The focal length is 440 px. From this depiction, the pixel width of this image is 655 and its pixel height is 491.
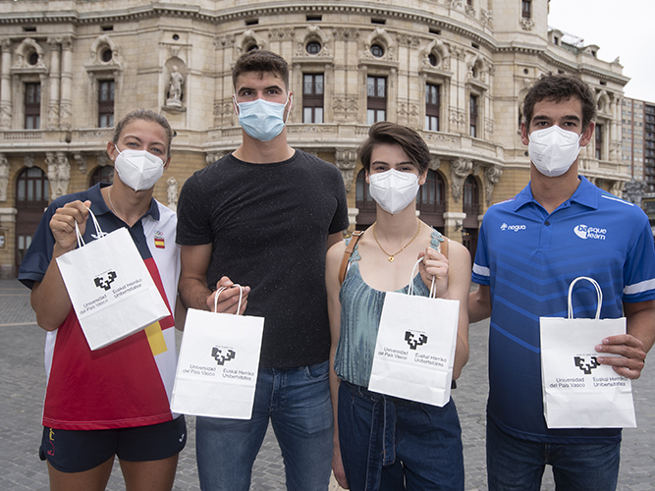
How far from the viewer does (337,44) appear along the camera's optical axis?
2554 cm

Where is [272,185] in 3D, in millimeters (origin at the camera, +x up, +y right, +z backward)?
(372, -336, -2744)

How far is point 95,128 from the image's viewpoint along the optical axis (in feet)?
91.2

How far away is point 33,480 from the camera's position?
4.73m

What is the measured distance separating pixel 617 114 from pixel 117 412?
44.3 metres

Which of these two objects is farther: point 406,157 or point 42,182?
point 42,182

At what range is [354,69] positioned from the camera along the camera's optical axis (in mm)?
25518

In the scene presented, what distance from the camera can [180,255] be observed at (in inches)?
119

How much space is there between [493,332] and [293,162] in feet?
5.30

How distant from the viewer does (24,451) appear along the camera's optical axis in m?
5.38

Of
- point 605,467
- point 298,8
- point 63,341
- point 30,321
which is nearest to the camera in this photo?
point 605,467

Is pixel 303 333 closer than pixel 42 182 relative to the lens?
Yes

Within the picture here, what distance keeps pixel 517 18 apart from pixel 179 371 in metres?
35.8

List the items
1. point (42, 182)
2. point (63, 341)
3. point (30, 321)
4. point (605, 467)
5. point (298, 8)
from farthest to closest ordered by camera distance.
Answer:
point (42, 182), point (298, 8), point (30, 321), point (63, 341), point (605, 467)

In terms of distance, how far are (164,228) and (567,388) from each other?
2.57 m

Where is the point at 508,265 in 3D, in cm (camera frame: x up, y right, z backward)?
(-12, 104, -251)

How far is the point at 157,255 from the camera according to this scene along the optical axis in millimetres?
2944

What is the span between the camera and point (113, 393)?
2.68m

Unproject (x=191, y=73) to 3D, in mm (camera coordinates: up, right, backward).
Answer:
(10253, -8093, -26726)

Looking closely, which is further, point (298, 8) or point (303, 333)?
point (298, 8)

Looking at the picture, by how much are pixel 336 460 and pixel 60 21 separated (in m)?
34.5

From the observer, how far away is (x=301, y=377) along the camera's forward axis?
268cm

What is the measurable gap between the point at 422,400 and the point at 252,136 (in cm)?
183
